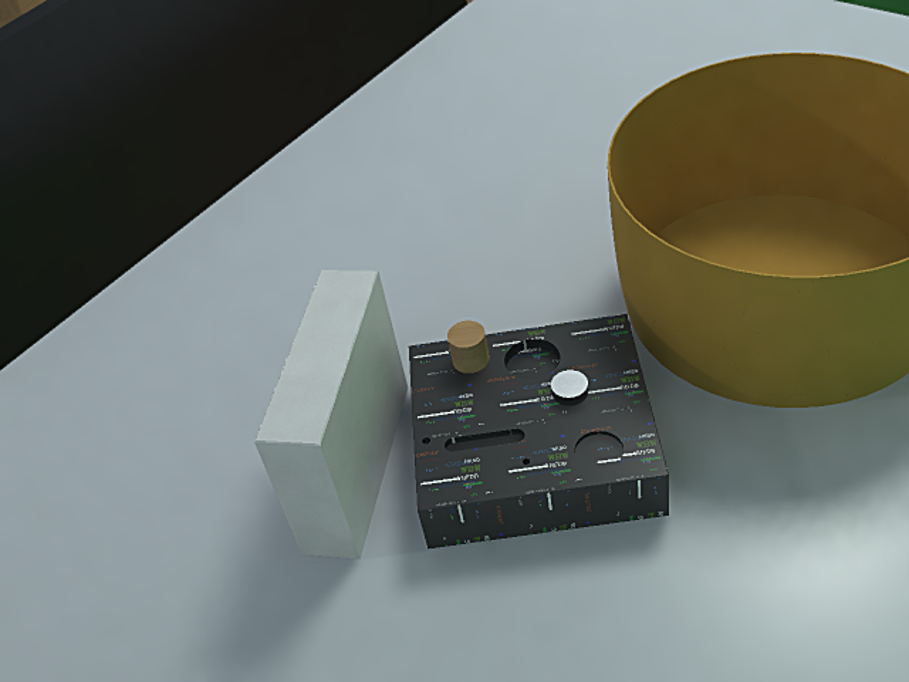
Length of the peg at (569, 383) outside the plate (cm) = 0.7
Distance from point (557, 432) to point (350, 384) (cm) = 12.4
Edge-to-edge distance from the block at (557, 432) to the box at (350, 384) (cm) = 0.7
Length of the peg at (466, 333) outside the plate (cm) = 2.3
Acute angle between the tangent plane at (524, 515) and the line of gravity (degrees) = 0
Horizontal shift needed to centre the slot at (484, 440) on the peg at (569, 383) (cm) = 6.1
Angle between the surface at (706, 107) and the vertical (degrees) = 1
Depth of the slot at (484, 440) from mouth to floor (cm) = 0.5
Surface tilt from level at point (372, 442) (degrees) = 90
